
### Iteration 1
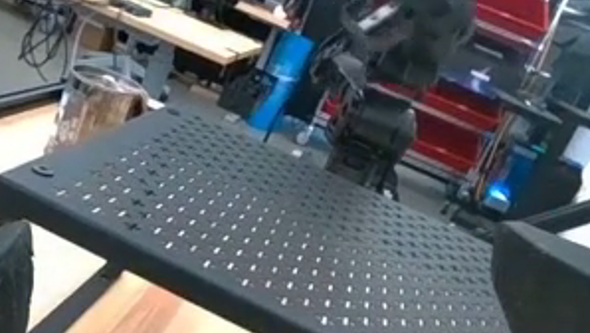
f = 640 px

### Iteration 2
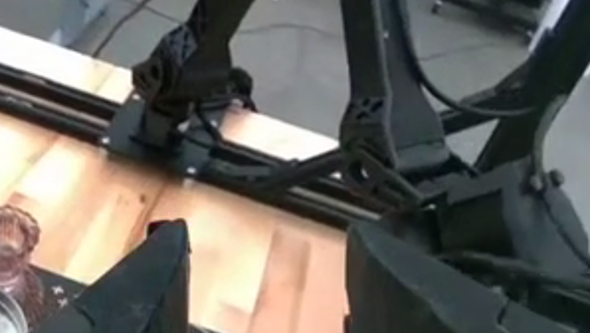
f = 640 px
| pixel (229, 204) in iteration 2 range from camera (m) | 0.75 |
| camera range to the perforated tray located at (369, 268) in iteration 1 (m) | 0.29 |
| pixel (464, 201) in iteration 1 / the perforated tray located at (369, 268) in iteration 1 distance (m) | 5.08 |
